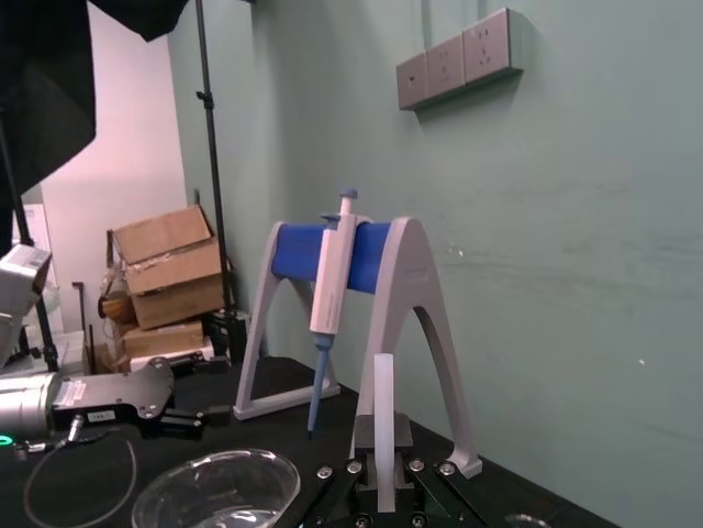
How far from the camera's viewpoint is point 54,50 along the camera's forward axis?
3.683 feet

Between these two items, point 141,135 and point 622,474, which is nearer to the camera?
point 622,474

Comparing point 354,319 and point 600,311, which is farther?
point 354,319

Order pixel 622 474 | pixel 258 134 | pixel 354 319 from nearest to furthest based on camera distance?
pixel 622 474 < pixel 354 319 < pixel 258 134

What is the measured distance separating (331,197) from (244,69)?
29.06 inches

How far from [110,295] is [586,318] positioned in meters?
2.048

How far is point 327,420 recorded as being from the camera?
592mm

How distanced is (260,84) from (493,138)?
3.317ft

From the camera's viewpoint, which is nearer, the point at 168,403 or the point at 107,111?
the point at 168,403

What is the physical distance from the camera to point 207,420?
390mm

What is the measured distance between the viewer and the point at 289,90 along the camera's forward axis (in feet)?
4.296

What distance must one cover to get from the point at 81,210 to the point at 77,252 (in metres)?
0.222

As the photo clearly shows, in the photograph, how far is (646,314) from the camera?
1.871 ft

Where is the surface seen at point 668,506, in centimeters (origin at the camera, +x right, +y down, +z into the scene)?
(42.1, 31.7, 57.9)

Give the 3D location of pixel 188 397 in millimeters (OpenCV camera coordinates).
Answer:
(-271, 205, 697)

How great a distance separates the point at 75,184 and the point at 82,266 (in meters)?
0.433

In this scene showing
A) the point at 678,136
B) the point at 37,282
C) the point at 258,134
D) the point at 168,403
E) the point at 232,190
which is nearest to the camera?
the point at 37,282

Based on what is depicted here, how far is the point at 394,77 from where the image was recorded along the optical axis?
35.99 inches

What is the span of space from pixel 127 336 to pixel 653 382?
171.4cm

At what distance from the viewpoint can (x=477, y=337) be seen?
2.687 ft

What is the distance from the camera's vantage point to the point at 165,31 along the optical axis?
1.159 metres

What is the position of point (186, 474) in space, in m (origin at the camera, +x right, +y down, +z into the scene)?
(-0.113, 0.136, 0.287)

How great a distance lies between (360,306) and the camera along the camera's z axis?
113.3 centimetres
